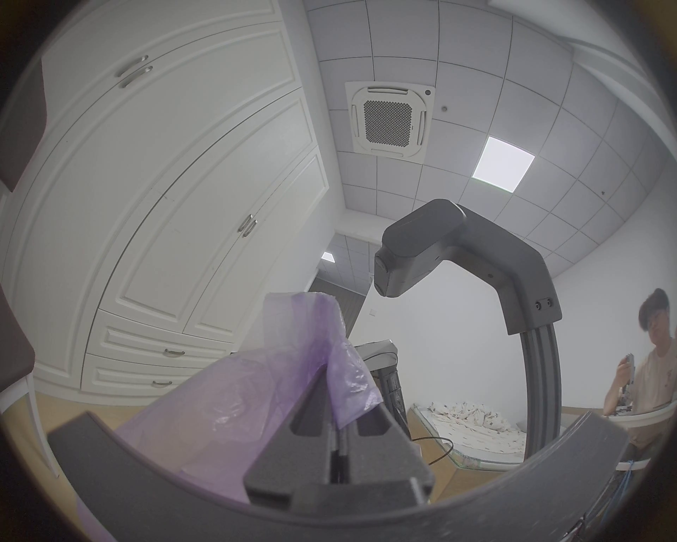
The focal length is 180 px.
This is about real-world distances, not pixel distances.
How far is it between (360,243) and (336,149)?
2269 millimetres

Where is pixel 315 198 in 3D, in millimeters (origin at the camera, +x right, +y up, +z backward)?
(-170, 551, -1311)

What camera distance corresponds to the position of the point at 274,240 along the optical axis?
1.075 meters

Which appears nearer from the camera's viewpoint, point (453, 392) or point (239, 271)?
point (239, 271)

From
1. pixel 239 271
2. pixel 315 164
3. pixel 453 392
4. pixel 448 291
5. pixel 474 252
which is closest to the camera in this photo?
pixel 474 252

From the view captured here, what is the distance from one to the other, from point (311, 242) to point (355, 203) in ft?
3.932

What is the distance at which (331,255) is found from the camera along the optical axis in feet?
18.264

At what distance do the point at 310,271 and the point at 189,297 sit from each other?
2.236m

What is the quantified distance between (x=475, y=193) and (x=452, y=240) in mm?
2528

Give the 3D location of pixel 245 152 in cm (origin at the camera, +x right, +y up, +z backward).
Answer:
(-40.9, 52.0, -66.1)

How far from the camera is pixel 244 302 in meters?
1.001

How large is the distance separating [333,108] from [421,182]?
145.3 cm

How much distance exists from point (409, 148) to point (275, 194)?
1742 mm

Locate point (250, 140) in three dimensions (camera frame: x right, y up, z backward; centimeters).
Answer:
(-39.1, 57.7, -65.3)

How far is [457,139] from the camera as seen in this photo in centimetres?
143.8

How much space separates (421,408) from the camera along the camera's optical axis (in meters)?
1.735

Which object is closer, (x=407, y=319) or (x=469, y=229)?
(x=469, y=229)

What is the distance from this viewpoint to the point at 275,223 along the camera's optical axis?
3.367ft

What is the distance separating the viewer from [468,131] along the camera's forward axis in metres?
1.302

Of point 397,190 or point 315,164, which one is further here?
point 397,190

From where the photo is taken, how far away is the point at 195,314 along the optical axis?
0.705 m

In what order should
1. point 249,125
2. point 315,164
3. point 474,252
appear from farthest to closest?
point 315,164
point 249,125
point 474,252

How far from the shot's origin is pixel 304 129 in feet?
2.991
